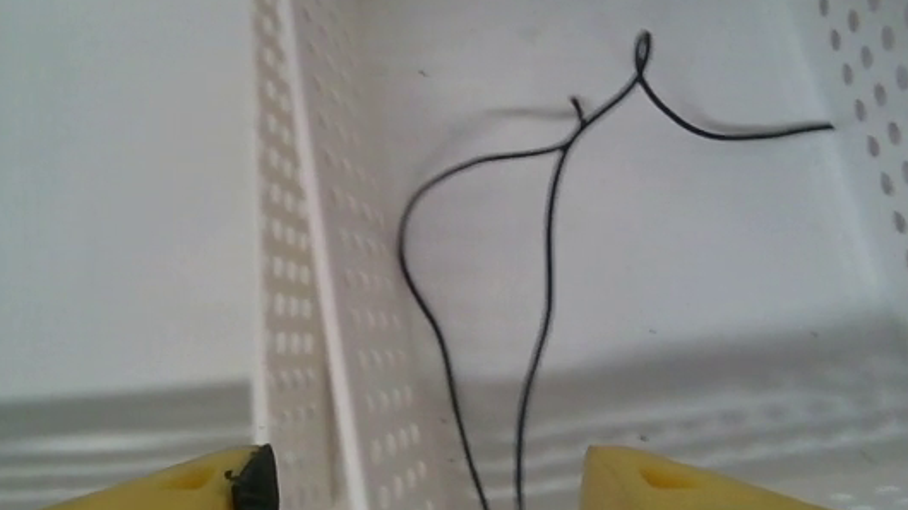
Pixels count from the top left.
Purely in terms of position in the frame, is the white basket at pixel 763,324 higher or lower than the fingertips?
higher
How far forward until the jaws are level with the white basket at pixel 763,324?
0.153 m
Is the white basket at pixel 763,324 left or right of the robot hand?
right
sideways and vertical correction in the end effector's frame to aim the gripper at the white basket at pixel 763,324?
0.135 m to the right; 0.079 m down
